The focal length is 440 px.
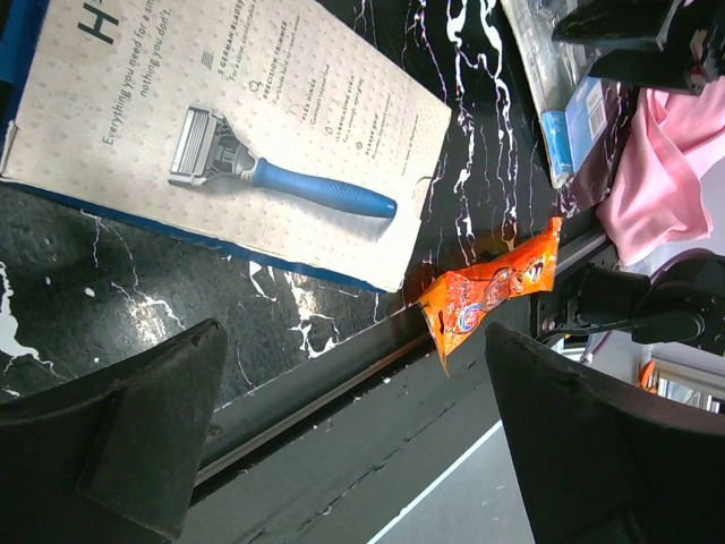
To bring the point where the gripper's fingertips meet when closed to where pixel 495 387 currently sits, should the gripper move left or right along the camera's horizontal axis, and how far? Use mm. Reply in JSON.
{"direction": "right", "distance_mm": 44}

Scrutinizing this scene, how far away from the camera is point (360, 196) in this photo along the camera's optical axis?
22.2 cm

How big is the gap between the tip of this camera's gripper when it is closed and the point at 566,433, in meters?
0.07

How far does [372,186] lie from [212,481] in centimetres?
18.2

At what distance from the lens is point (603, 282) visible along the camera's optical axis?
45.0 cm

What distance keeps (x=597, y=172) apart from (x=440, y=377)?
1.022ft

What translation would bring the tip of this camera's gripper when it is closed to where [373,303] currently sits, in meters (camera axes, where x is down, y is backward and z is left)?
(-0.001, -0.143, -0.008)

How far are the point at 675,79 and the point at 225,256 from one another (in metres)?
0.37

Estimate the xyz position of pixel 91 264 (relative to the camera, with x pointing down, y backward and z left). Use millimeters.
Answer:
(-5, -181, 113)

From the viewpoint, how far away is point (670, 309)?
0.39 meters

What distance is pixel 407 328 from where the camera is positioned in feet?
1.07

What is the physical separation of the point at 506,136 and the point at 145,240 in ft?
0.95

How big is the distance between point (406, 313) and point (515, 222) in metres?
0.15

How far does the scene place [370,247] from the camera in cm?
23.6

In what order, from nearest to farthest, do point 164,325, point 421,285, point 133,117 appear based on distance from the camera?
point 133,117 < point 164,325 < point 421,285

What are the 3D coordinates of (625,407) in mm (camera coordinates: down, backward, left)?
(24, -79, -47)

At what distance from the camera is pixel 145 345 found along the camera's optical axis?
20.1 centimetres

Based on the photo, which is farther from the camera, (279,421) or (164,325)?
(279,421)

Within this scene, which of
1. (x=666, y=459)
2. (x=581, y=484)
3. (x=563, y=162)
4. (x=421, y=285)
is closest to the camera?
(x=666, y=459)

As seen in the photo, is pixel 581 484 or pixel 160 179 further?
pixel 160 179

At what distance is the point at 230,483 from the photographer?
24.4 centimetres

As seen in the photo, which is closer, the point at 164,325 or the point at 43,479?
the point at 43,479

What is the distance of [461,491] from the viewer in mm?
404

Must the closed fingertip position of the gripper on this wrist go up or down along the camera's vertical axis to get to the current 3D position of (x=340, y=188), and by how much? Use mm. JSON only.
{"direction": "up", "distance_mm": 61}

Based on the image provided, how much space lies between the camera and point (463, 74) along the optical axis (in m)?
0.31

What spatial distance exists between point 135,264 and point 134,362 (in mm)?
104

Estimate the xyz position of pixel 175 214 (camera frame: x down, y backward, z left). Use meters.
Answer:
(-0.023, -0.167, 0.072)
